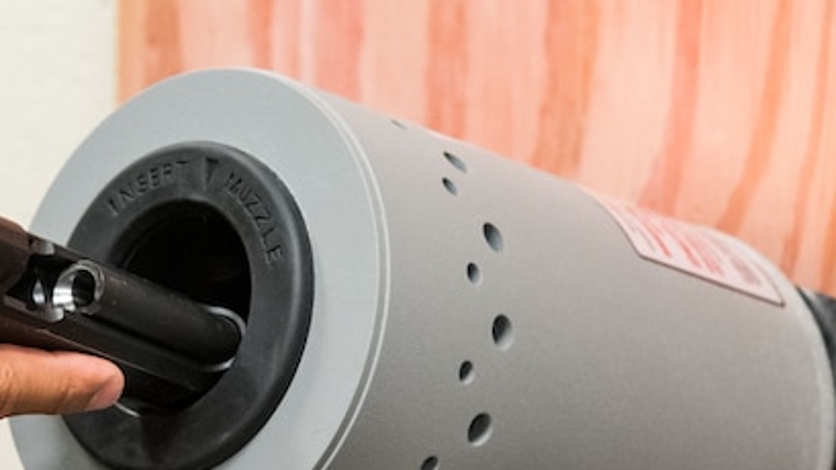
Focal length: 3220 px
I need the actual distance from the red and white warning sticker at <691, 250> to the black rubber opening at <219, 266>, not the on-screen one. 17 cm
How distant is the spot at pixel <751, 283> from the spot at pixel <591, 242>? 10 cm
how far away is the black rubber opening from the camera in this shot 109 cm
Please report the distance between the lens and the red and white warning sticker. 113 cm
Could you estimate how far the spot at pixel <589, 313> is from the camera? 106 cm
How far away from the viewer does the spot at pixel <591, 242> sit? 107 cm
